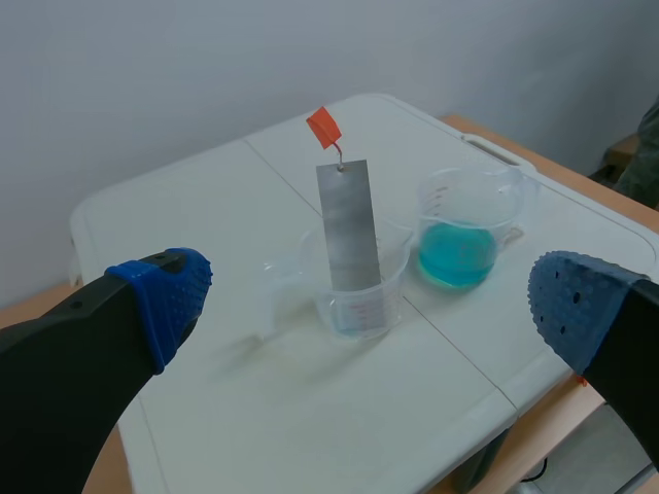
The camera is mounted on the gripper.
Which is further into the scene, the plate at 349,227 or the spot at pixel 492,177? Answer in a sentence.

Depth comparison of the plate at 349,227 and the spot at pixel 492,177: the farther is the spot at pixel 492,177.

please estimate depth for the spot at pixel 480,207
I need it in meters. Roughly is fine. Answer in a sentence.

The camera is separated from the spot at pixel 480,207 by 0.42 meters.

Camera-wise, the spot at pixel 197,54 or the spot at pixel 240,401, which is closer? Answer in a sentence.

Between the spot at pixel 240,401 and the spot at pixel 197,54, the nearer to the camera turns out to be the spot at pixel 240,401.

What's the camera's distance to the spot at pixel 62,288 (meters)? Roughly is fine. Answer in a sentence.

Along the camera's viewing axis, the spot at pixel 62,288 is 0.75 meters out.

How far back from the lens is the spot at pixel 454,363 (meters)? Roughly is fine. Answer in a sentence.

The spot at pixel 454,363 has a depth from the camera of 0.34 meters.

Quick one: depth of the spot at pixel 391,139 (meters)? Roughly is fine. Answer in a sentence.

In this image, the depth of the spot at pixel 391,139 is roughly 0.61 meters.

